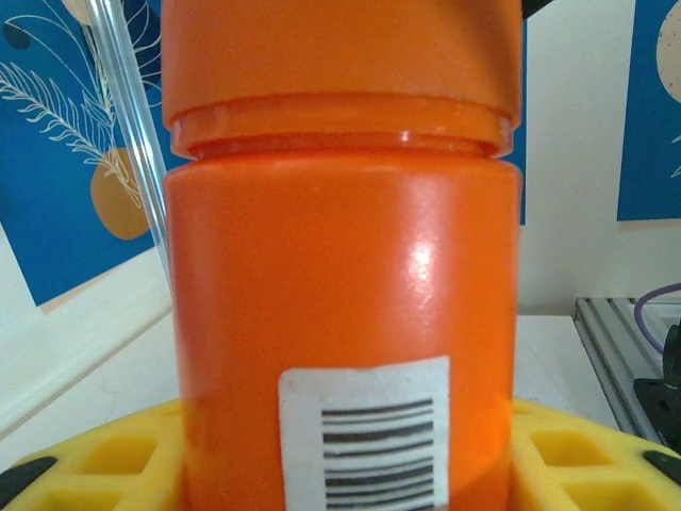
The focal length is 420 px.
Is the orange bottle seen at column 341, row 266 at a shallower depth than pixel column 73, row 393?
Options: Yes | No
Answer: Yes
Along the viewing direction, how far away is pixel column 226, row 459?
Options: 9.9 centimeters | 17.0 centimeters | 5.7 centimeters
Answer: 5.7 centimeters
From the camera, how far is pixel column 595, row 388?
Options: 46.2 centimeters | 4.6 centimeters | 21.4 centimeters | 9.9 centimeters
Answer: 46.2 centimeters
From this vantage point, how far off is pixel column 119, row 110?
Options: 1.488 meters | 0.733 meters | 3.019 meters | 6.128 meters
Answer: 0.733 meters
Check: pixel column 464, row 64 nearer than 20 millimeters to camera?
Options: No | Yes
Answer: No
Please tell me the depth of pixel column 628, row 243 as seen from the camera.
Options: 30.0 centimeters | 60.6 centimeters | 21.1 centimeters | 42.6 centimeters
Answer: 60.6 centimeters
